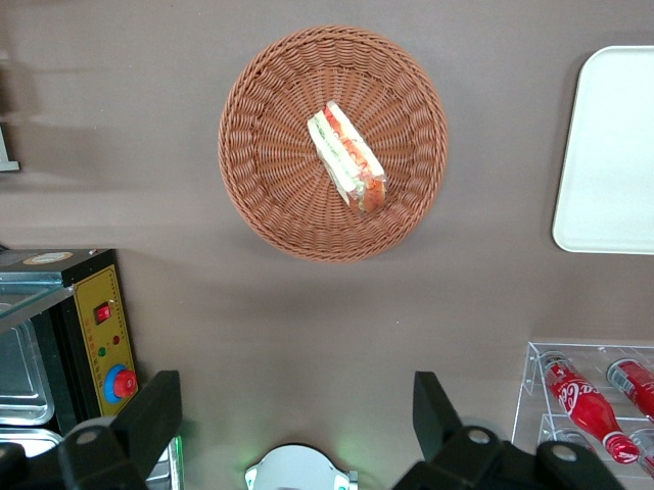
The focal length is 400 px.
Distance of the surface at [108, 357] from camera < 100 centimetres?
yes
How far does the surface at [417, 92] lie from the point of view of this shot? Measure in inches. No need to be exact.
roughly 19 inches
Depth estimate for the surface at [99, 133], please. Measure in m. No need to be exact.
roughly 0.57 metres
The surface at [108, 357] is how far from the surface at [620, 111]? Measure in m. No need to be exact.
roughly 0.79 metres
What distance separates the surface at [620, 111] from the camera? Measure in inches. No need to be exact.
roughly 20 inches
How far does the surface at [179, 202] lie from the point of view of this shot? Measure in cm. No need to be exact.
roughly 59 centimetres
